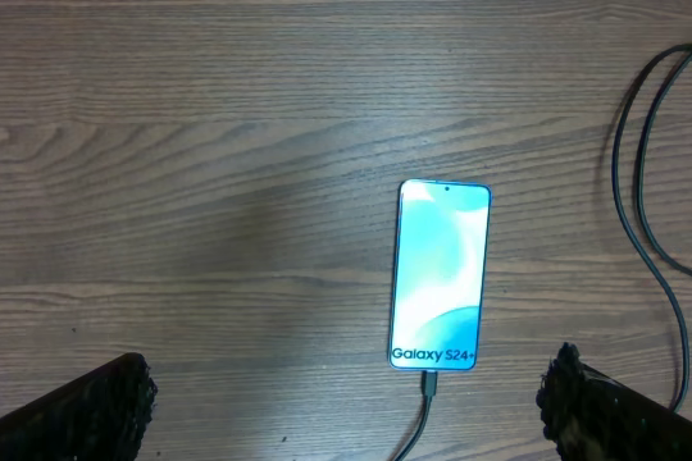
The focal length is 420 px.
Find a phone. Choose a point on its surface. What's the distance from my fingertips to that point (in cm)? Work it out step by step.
Where the fingertips would meet: at (350, 378), depth ≈ 9.5 cm
Phone: at (444, 222), depth ≈ 34.0 cm
Ahead = object depth - fingertip depth = 34.0 - 9.5 = 24.5 cm
Right of the fingertips ≈ 7.4 cm
Down from the fingertips ≈ -4.1 cm
Straight-line distance = √(ahead² + right² + down²) = √(24.5² + 7.4² + (-4.1)²) = 25.9 cm
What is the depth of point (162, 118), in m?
0.32
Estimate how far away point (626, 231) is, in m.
0.35
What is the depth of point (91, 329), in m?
0.33
